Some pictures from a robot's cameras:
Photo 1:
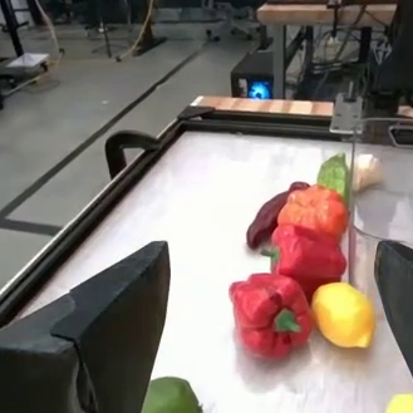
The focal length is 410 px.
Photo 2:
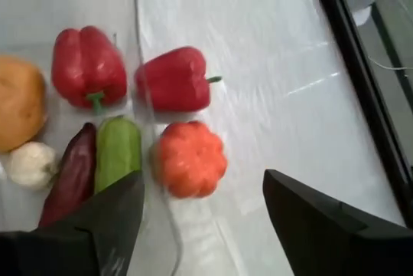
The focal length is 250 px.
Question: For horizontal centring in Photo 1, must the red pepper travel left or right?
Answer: Left.

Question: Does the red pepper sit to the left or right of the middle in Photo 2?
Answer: Left.

